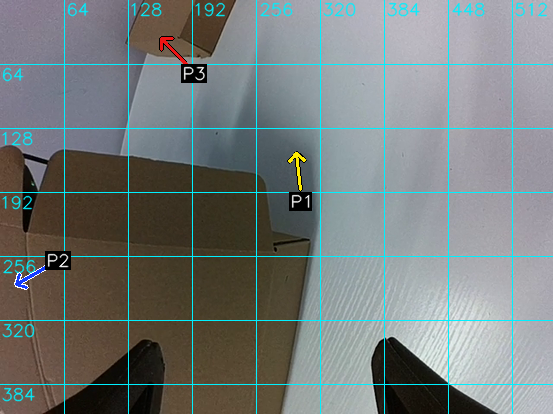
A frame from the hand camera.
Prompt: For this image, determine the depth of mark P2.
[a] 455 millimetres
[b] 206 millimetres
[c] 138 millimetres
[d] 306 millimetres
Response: c

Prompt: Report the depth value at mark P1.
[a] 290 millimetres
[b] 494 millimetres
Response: a

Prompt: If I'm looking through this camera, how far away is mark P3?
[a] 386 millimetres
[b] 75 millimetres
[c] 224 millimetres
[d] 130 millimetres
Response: a

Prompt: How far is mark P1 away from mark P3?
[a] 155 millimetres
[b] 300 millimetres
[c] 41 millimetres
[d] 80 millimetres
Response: b

